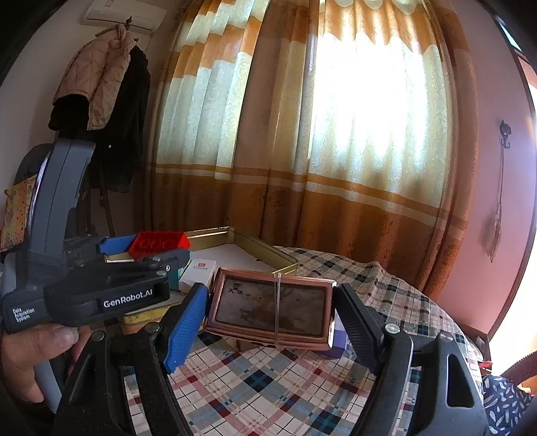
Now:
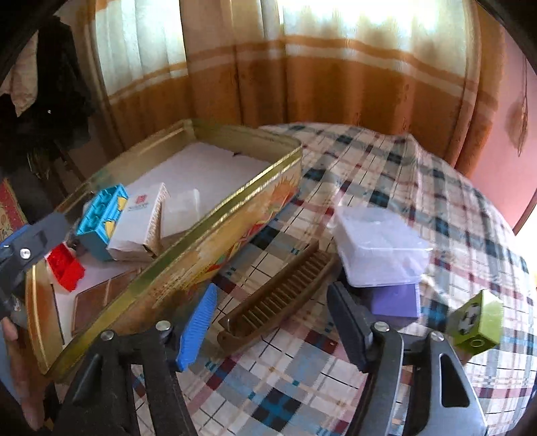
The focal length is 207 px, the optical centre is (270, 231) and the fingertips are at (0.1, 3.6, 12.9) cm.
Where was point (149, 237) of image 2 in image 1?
[208, 285]
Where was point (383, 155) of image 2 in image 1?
[353, 275]
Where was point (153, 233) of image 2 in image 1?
[209, 284]
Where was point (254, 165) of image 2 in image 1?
[267, 269]
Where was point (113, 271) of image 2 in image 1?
[173, 296]
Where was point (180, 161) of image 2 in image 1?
[221, 252]
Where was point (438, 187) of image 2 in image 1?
[388, 296]
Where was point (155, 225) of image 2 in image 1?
[211, 281]
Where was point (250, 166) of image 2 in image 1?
[265, 269]
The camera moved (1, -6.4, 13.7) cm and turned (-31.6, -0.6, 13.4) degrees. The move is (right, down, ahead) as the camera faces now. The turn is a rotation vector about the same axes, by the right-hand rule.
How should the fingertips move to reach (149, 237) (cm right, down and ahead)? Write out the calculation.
Match in image 1: (208, 285)
Lens distortion: too large to triangulate
Estimated depth ≈ 13.6 cm
Right of the camera ≈ -9.1 cm
Down from the camera ≈ 0.5 cm
Offset = (right, down, depth) − fingertips = (-9.1, 0.5, 13.6) − (0.1, 3.6, 12.9) = (-9.2, -3.1, 0.7) cm
Is that point where the fingertips would close? no
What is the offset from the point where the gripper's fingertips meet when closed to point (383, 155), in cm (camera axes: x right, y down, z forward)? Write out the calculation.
Match in image 1: (353, 275)
Lens distortion: too large to triangulate
Estimated depth ≈ 25.2 cm
Right of the camera ≈ 16.3 cm
Down from the camera ≈ -11.0 cm
Offset = (right, down, depth) − fingertips = (16.3, -11.0, 25.2) − (0.1, 3.6, 12.9) = (16.2, -14.6, 12.3) cm
Is that point where the fingertips would close? no
